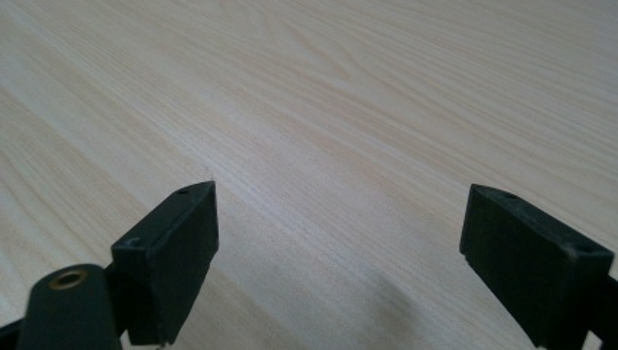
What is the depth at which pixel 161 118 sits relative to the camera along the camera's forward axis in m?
0.16

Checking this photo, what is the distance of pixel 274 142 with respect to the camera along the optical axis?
0.16 meters

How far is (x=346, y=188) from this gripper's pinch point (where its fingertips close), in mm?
33

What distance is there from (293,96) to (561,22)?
267 mm

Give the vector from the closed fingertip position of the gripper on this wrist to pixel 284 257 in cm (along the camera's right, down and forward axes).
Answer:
(-1.8, 2.5, 1.0)

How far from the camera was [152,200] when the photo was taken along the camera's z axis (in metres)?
0.13

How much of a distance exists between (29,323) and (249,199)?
0.09 meters

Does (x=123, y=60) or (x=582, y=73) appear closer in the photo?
(x=123, y=60)

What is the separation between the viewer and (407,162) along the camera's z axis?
0.518ft

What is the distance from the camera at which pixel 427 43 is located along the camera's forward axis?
22.9cm

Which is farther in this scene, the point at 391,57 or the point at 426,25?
the point at 426,25

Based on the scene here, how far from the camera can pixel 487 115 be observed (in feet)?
0.62

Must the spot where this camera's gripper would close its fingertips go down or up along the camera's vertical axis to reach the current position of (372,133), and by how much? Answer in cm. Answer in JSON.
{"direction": "up", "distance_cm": 2.8}

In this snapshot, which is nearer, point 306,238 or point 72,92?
point 306,238

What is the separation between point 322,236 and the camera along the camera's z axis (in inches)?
5.07

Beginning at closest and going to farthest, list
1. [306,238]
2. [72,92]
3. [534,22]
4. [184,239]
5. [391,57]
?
[184,239]
[306,238]
[72,92]
[391,57]
[534,22]

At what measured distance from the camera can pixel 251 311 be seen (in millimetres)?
109

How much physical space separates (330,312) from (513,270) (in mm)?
61

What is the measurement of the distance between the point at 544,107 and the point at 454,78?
0.193ft

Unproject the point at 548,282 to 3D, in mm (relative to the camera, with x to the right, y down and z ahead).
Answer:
(50, 22, 65)

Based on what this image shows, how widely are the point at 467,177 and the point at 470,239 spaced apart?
0.07 metres

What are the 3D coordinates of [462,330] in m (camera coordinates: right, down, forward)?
(0.056, 0.056, 0.113)

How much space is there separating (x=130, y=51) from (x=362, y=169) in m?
0.15

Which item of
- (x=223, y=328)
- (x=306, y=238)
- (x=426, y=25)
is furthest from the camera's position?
(x=426, y=25)

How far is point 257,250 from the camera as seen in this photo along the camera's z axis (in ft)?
0.40

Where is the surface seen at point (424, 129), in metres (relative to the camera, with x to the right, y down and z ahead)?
(0.064, -0.025, 0.175)

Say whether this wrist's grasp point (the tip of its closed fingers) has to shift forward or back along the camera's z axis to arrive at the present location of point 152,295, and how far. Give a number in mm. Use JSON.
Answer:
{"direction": "back", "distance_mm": 52}
